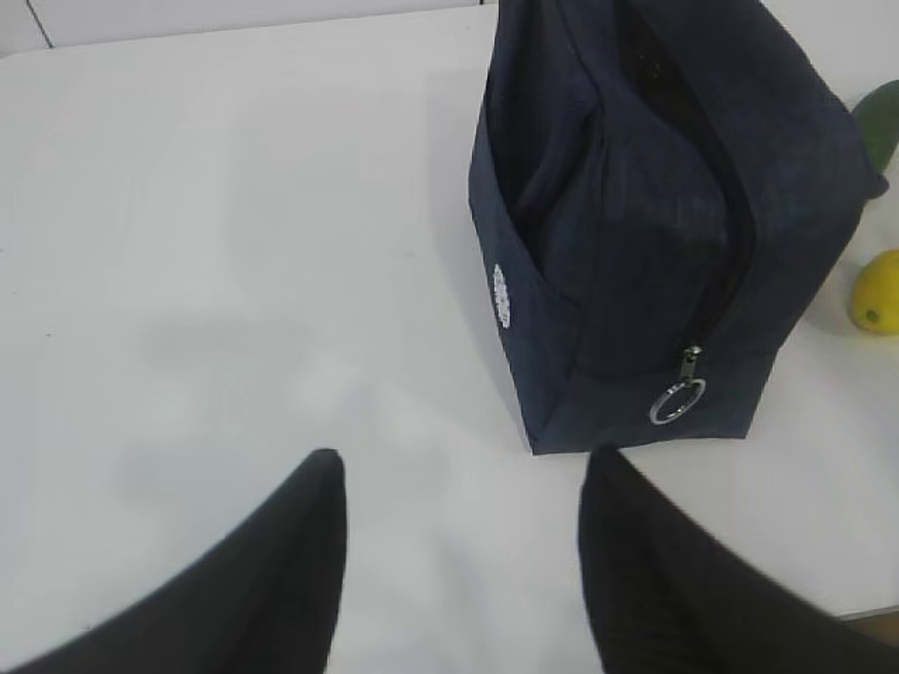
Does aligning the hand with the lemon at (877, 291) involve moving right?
Yes.
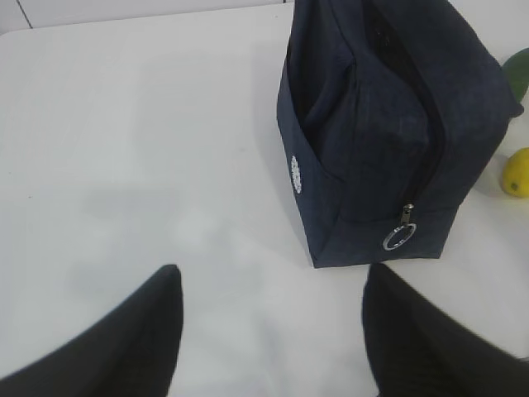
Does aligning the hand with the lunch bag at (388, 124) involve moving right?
Yes.
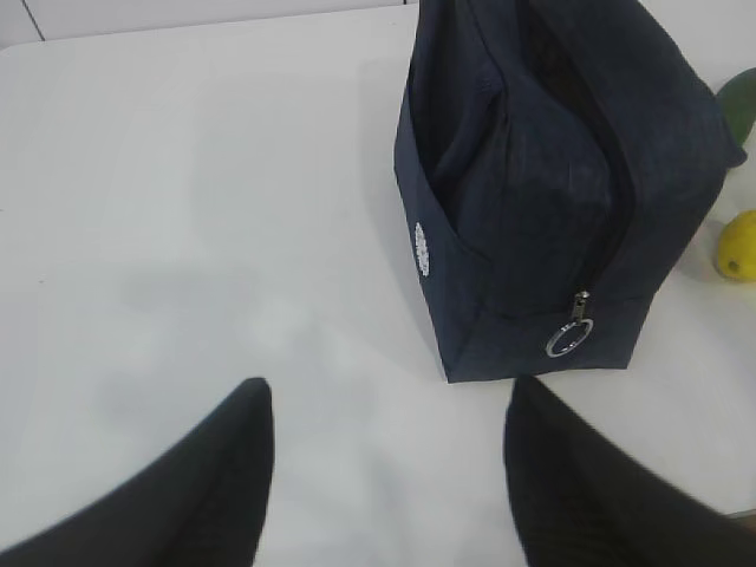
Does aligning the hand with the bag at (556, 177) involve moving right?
Yes.
